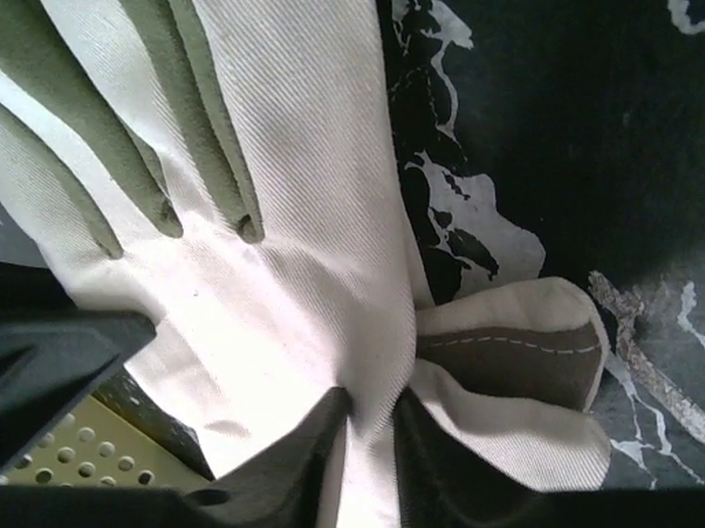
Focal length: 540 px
Is the gripper lined up with the fabric at pixel 299,313 to within 0.02 m? Reply YES or NO. NO
